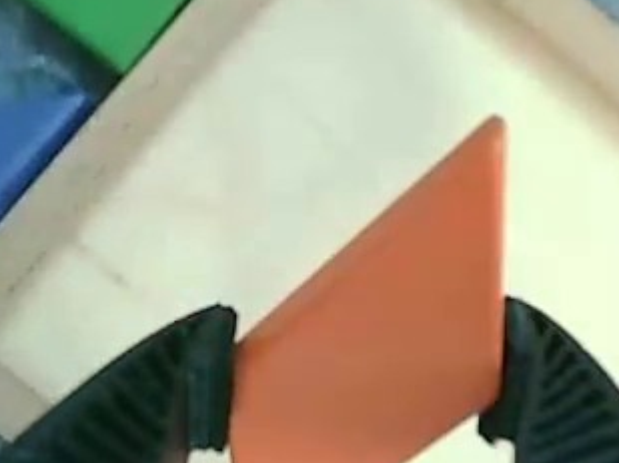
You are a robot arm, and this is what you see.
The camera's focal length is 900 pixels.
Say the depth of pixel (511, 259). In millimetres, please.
about 164 mm
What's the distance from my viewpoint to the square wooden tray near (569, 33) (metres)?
about 0.16 m
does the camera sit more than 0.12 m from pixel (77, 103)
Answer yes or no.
yes
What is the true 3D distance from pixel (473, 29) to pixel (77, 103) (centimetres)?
about 7 cm
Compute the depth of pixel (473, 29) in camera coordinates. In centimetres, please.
about 16 cm
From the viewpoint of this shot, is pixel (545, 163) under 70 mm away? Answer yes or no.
no
